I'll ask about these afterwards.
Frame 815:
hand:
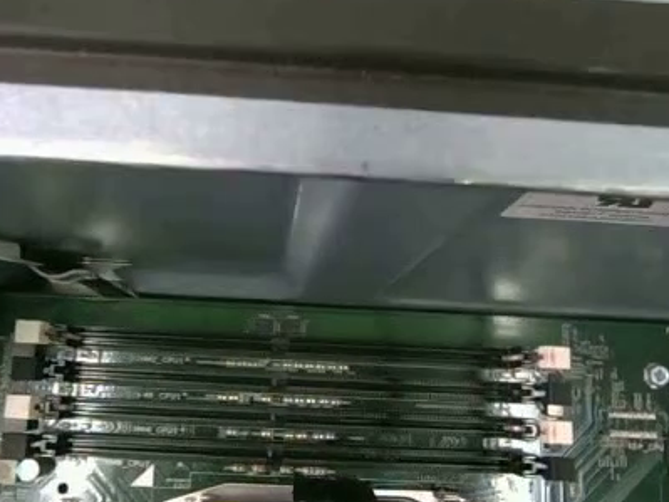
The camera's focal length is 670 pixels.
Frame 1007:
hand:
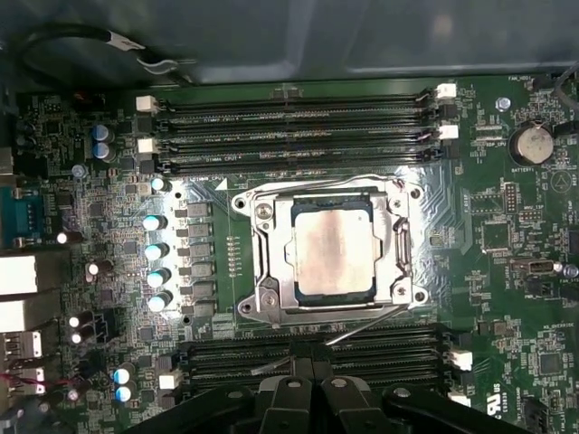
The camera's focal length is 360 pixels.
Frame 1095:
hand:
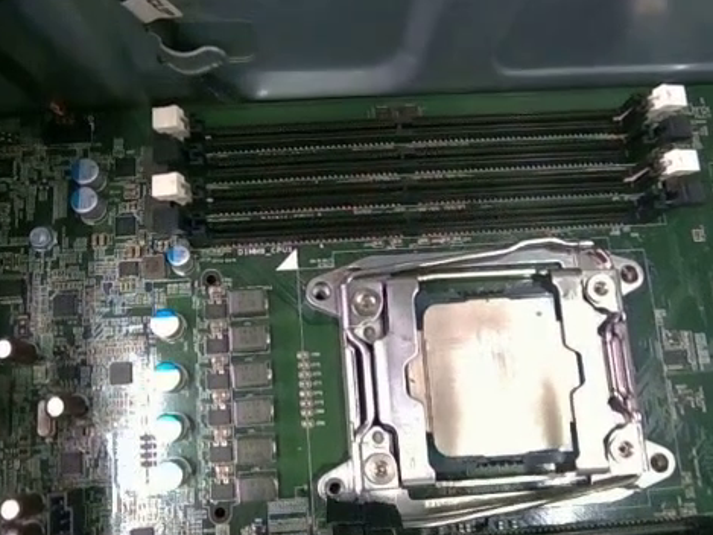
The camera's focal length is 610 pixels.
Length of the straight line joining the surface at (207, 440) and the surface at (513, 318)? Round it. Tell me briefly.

About 10 cm apart.

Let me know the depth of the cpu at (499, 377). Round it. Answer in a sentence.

I'd estimate 17 cm.

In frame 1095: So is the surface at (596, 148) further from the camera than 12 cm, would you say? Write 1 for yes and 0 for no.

1

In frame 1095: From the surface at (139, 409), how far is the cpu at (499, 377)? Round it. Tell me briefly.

Approximately 10 cm.

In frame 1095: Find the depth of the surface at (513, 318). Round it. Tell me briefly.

Depth: 18 cm.

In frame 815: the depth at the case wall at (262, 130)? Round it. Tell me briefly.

6 cm, roughly.

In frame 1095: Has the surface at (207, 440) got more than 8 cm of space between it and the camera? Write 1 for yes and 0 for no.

1

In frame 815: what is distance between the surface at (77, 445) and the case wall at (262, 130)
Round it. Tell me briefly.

Roughly 16 cm.

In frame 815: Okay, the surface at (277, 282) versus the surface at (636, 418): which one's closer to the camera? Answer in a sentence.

That's the surface at (277, 282).

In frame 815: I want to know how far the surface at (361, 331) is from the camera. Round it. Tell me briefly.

21 cm, roughly.

